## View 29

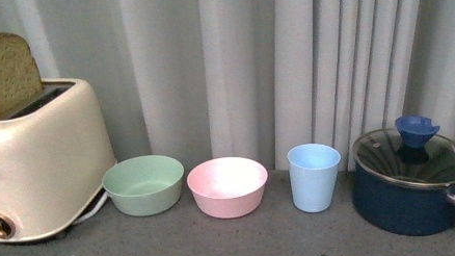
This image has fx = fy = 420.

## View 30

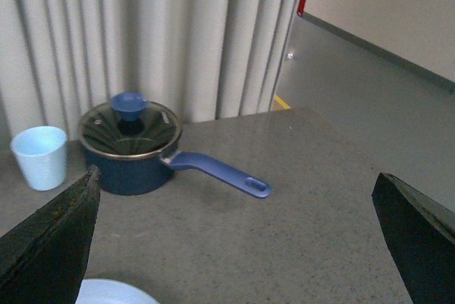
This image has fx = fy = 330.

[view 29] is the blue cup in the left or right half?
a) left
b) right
b

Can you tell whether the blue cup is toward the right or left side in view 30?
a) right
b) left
b

